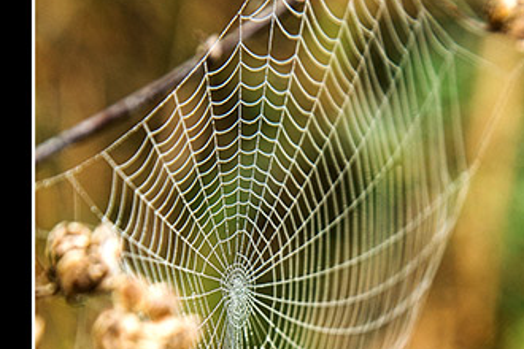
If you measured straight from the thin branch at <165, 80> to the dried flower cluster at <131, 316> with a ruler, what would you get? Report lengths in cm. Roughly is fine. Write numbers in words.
Five centimetres
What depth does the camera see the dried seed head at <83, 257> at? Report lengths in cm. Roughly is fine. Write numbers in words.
Thirty centimetres
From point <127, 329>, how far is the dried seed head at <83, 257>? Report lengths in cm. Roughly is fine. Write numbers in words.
Two centimetres
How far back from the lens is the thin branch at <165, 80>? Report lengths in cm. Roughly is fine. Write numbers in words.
Thirty-one centimetres
